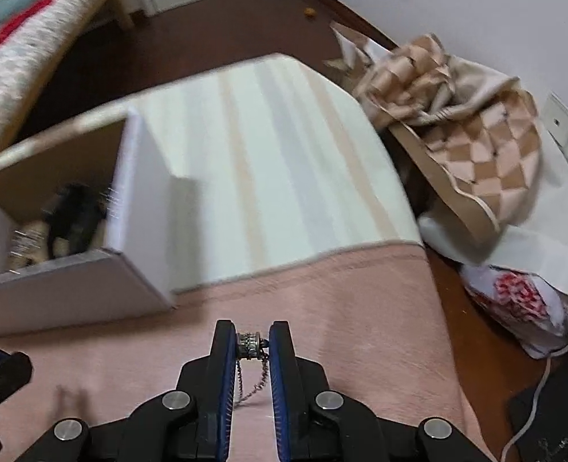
distance camera the spot at pixel (212, 27) -> Around 151.7 cm.
distance camera the spot at pixel (139, 56) -> Around 146.0 cm.
distance camera the spot at pixel (301, 317) -> Around 19.2 cm.
distance camera the spot at pixel (433, 78) -> Around 57.4 cm.
distance camera the spot at pixel (131, 348) -> Around 19.1 cm.
